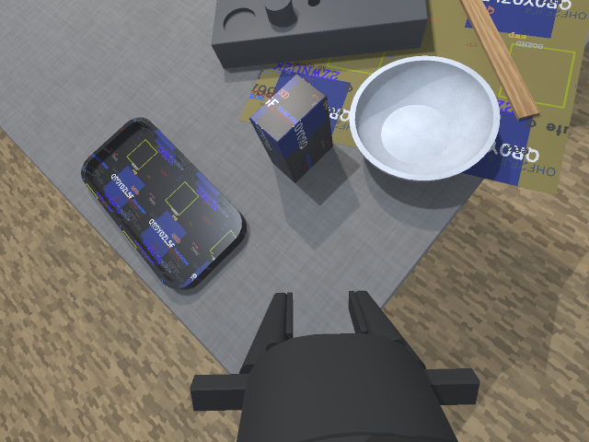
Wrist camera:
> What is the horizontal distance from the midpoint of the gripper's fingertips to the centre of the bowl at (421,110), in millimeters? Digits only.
164
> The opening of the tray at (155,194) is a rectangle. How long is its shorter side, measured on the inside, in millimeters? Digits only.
79
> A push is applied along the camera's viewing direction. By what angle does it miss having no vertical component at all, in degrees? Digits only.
71
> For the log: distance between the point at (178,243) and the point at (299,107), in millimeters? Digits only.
163
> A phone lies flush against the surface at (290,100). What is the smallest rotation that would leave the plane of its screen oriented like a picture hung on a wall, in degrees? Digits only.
90
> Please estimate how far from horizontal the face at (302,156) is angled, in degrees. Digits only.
90
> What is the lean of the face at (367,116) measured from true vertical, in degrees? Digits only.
44
